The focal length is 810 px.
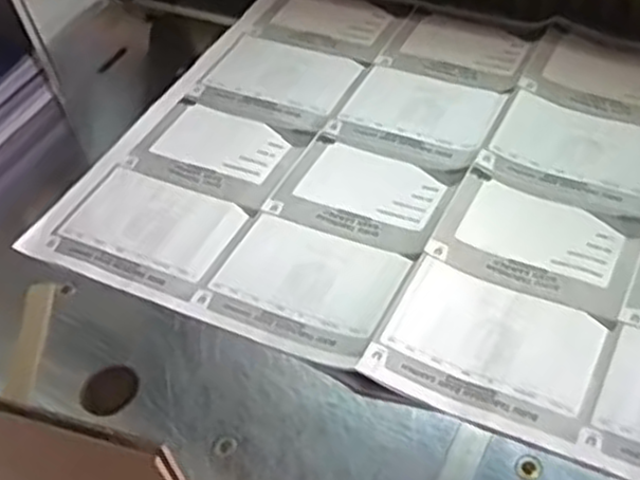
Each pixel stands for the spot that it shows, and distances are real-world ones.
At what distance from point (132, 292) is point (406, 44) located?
1.206 feet

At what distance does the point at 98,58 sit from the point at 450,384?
1.679 ft

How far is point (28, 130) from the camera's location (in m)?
0.79

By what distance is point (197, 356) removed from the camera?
59.6 cm

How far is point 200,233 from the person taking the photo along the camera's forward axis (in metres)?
0.68

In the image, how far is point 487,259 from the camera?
24.08 inches

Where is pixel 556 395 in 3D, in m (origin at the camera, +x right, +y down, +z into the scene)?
(0.159, 0.105, 0.532)

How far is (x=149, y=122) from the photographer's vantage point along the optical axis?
2.562 ft

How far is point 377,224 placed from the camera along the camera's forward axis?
25.87 inches

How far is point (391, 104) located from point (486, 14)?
156 millimetres

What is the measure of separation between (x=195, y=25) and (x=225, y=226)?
0.32 m

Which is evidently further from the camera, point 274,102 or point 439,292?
point 274,102

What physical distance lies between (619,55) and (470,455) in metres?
0.43

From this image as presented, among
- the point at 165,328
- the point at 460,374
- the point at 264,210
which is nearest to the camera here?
the point at 460,374

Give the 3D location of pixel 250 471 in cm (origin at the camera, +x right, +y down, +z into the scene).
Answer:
(-4.4, 15.0, 53.3)

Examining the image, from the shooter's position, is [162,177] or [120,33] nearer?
[162,177]

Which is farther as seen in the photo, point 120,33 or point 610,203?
point 120,33

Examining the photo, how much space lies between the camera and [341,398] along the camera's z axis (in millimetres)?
560

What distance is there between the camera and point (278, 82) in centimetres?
79.4

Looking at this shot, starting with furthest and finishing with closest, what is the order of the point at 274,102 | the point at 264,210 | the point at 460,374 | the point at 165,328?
the point at 274,102 → the point at 264,210 → the point at 165,328 → the point at 460,374

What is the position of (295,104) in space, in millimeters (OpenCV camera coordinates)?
(-22, -128, 769)

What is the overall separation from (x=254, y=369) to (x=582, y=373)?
22.9cm

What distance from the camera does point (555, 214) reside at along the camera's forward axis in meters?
0.64
